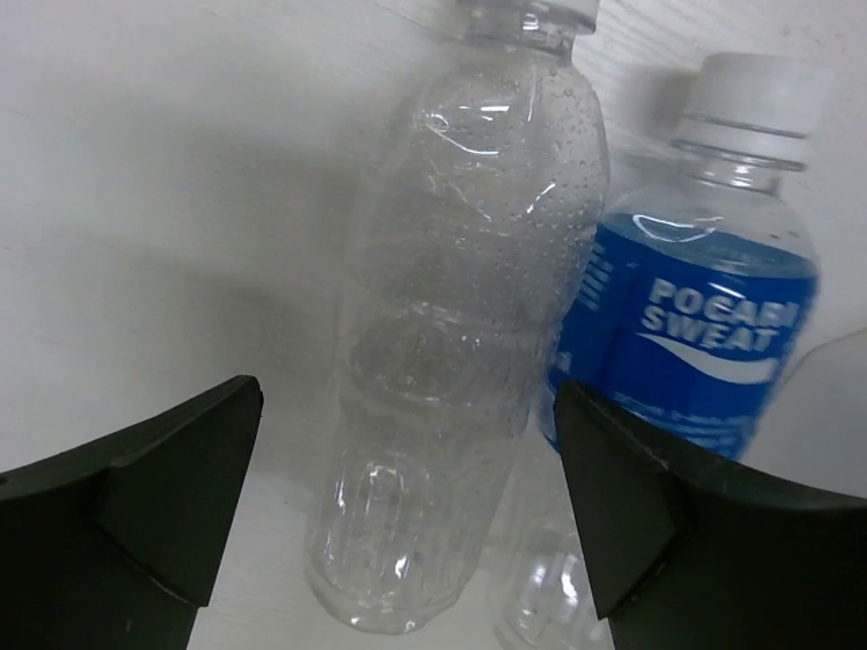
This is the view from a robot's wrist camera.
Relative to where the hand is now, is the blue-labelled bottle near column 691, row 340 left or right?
right
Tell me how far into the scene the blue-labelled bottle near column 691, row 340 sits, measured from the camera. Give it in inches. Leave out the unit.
5.0
